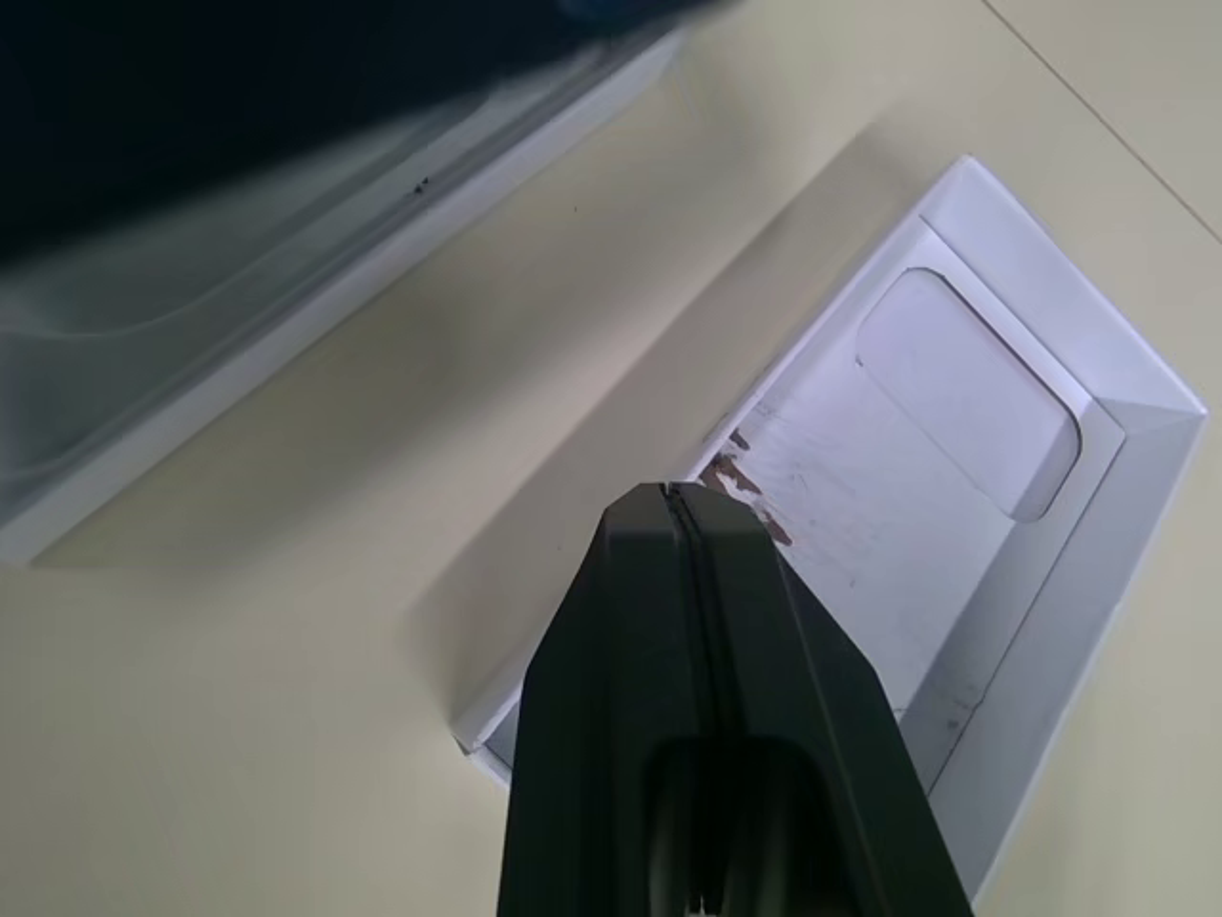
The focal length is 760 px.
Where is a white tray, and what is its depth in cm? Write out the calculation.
Pixel: (961, 457)
Edge pixels: (794, 347), (1095, 649)
Size in pixels = √((1095 − 794)² + (649 − 347)²) = 426 px
True size ≈ 10.0 cm
Distance = focal length × true size / size in pixels = 760 × 10.0 / 426 = 17.8 cm
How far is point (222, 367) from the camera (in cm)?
13.9
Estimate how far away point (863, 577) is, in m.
0.174
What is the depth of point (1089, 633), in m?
0.179
